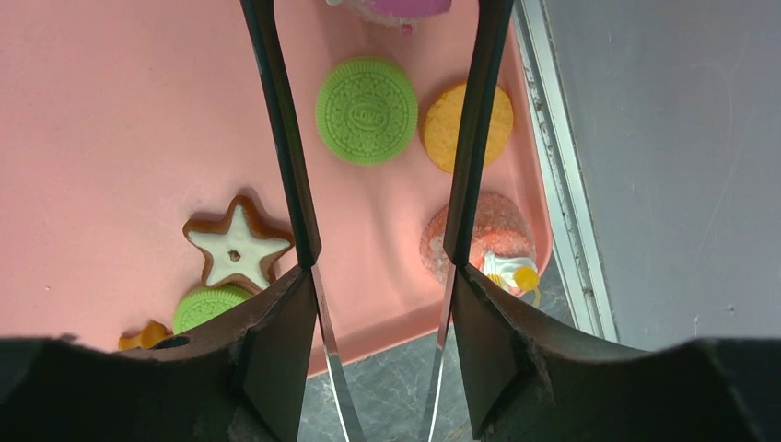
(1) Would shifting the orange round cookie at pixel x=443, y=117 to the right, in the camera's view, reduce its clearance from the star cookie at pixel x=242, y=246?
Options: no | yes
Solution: no
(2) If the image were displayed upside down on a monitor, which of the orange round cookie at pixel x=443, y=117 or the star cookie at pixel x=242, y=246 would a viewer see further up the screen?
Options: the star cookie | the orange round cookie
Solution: the star cookie
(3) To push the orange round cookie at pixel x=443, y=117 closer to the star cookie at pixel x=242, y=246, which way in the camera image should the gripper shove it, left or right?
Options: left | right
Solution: left
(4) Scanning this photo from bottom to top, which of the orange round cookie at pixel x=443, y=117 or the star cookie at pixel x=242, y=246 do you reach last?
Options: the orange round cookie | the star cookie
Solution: the orange round cookie
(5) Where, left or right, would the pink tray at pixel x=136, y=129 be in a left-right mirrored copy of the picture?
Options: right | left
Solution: right
